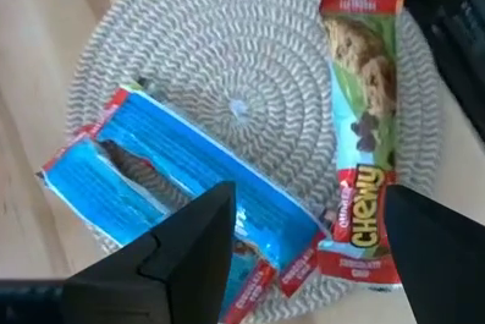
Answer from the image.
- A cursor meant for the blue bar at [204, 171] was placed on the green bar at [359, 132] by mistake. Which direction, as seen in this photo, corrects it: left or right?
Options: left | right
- left
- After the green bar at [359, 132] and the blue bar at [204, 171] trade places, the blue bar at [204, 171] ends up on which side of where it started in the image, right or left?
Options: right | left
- right
